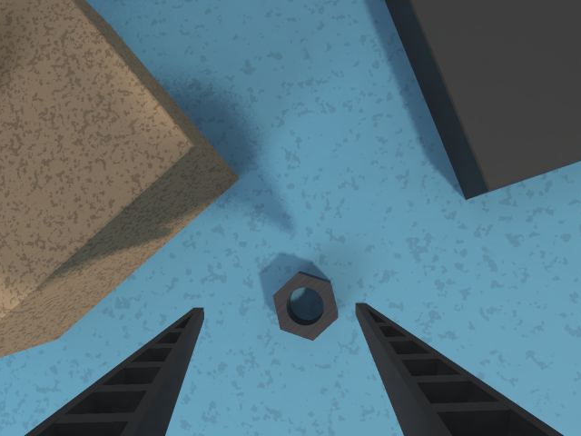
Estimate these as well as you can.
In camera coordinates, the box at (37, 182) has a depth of 16.8 cm.
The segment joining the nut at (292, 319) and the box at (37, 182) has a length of 14.1 cm.
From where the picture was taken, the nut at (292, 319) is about 21.0 cm away.
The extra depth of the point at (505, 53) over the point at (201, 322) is 3.0 cm.
